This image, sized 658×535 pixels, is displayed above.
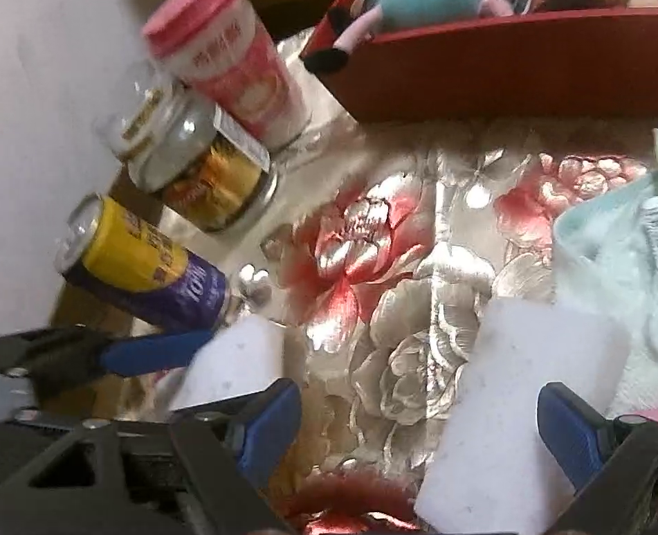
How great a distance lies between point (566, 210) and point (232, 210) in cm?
22.4

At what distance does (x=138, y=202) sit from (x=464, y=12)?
38.06 inches

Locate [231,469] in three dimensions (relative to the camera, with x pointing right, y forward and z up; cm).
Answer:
(-1.6, 7.6, -3.1)

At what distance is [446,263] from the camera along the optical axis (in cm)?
25.9

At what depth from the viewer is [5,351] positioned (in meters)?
0.205

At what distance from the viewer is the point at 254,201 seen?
1.184 feet

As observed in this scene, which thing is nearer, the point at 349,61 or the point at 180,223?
the point at 349,61

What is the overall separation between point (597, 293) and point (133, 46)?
109.8 centimetres

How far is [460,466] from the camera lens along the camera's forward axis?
0.594 ft

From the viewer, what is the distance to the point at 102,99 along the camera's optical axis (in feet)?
3.248

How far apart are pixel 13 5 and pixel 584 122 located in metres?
1.055

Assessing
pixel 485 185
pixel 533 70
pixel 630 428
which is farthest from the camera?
pixel 485 185

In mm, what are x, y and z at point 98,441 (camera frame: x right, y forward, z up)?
(-43, 83, -31)

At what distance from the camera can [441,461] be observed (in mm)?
189

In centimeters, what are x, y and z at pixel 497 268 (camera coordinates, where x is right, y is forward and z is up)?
(8.1, 23.9, -0.1)

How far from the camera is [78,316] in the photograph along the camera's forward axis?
1.039m

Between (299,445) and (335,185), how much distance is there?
167 millimetres

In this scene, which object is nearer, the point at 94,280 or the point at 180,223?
the point at 94,280

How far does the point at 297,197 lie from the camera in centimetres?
35.6

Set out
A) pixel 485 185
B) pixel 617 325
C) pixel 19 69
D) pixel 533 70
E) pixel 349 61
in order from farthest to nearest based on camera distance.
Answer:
pixel 19 69, pixel 349 61, pixel 485 185, pixel 533 70, pixel 617 325

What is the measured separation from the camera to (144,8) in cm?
99.0

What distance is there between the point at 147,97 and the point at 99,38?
2.773ft

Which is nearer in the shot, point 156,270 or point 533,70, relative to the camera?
point 533,70
